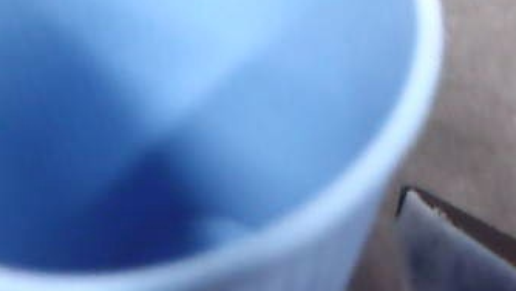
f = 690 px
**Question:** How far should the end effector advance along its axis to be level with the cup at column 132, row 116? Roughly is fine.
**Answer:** 3cm.

